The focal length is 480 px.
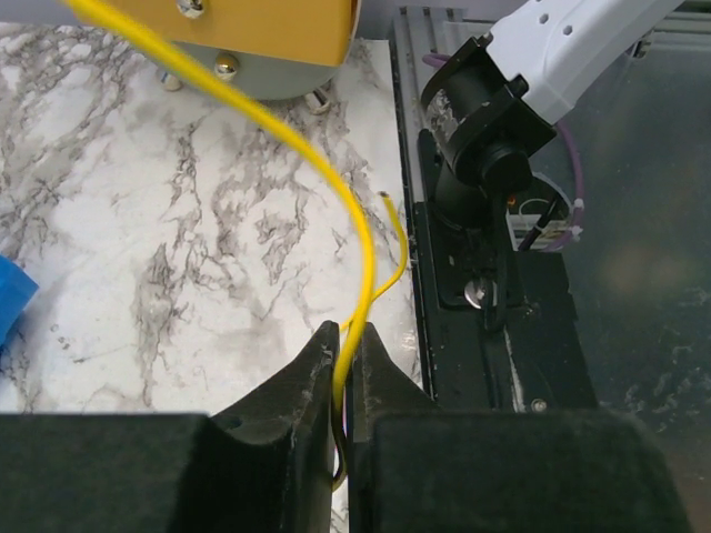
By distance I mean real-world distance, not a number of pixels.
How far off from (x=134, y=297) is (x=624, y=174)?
470mm

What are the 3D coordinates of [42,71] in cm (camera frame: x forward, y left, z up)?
(50.7, 32.4, 20.2)

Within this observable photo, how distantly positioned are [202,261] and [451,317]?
20.8cm

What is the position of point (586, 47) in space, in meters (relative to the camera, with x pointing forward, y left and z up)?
(0.279, -0.136, 0.130)

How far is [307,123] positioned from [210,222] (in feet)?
0.487

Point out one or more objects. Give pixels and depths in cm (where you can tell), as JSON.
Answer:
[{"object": "yellow cable", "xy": [370, 260]}, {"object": "worktop", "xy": [117, 221], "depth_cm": 41.4}]

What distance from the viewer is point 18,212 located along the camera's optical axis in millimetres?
413

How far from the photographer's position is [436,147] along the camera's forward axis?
473 millimetres

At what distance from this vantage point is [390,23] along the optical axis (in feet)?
1.962

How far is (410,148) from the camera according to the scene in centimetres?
48.1

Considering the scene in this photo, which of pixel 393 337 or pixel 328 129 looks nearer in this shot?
pixel 393 337

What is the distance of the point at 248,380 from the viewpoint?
1.145 feet

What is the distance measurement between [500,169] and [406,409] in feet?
0.891

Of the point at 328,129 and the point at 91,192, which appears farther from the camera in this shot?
the point at 328,129

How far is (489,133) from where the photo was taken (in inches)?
12.10

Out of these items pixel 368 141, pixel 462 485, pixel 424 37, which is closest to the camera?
pixel 462 485

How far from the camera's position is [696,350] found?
1.245ft

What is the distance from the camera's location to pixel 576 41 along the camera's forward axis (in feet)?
0.907
